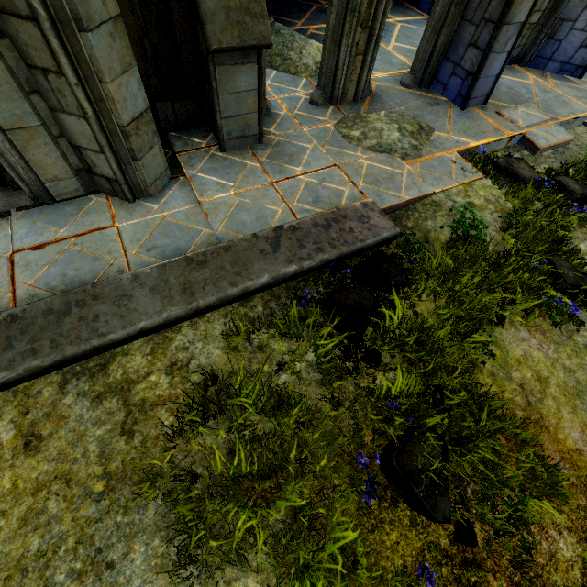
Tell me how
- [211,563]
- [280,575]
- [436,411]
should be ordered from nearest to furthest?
[280,575] < [211,563] < [436,411]

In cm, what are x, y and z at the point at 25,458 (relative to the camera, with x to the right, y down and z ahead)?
(-217, 133, 238)

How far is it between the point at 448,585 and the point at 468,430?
116 centimetres

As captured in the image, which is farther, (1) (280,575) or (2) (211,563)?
(2) (211,563)

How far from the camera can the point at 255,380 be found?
8.44 feet

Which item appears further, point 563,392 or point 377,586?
point 563,392

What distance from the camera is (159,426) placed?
2.56 metres

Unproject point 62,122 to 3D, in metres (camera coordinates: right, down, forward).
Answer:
(-2.45, -1.82, 3.12)

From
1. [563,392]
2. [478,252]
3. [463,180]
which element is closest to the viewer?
[563,392]

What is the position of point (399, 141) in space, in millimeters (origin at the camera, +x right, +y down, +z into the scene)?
(1784, -2556, 4941)

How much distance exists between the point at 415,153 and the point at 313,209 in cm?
231

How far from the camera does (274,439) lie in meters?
2.18

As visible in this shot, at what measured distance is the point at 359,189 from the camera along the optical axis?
4316 millimetres

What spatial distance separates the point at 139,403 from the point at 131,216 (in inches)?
92.5

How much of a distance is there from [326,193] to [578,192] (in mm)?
4199

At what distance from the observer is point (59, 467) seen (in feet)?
7.69

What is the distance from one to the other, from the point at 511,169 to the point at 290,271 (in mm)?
4393

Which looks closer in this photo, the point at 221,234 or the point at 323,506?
the point at 323,506

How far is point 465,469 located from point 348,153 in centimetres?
444

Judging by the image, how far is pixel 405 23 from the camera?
821 cm

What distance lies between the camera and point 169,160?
4.35 meters

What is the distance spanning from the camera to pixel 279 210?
3967 mm

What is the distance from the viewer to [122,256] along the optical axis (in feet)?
11.2
